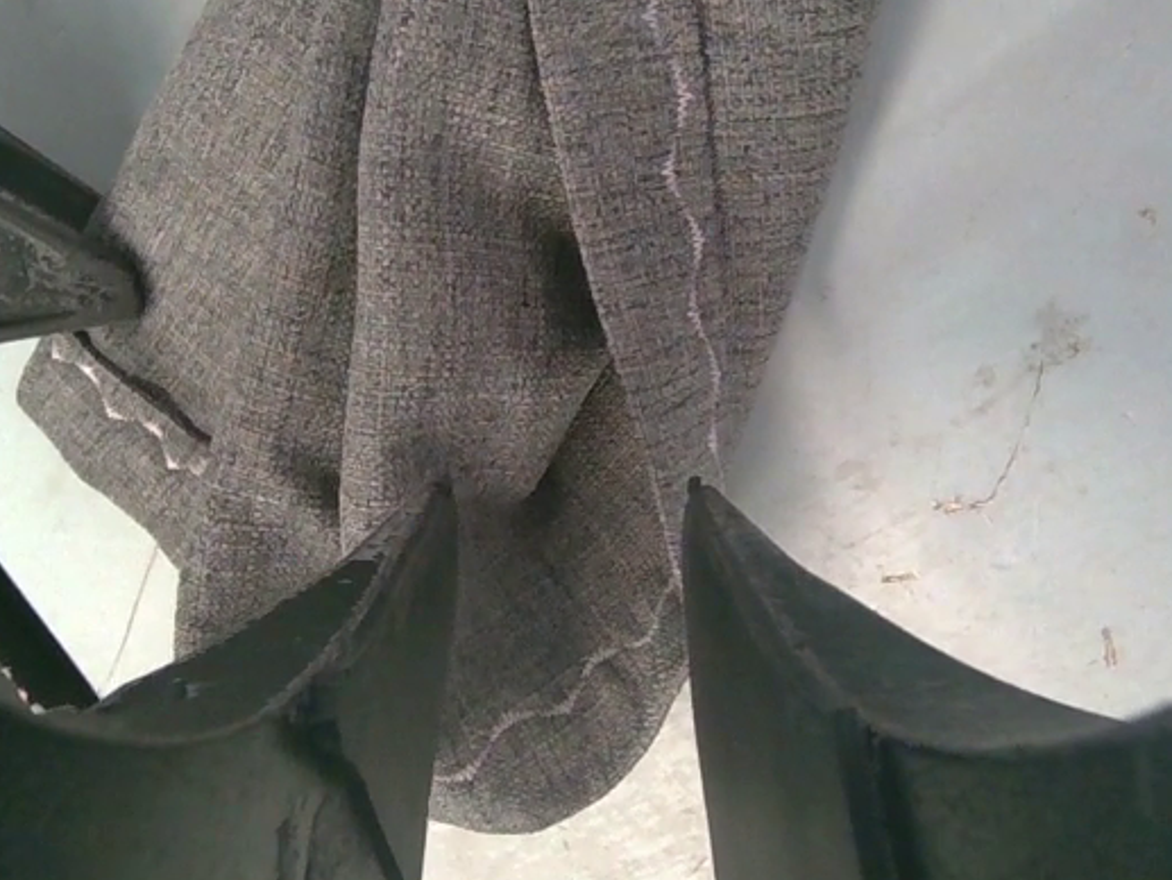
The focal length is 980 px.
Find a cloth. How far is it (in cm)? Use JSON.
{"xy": [459, 212], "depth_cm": 16.0}
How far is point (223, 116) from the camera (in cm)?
18.6
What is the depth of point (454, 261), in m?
0.161
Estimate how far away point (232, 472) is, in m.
0.174
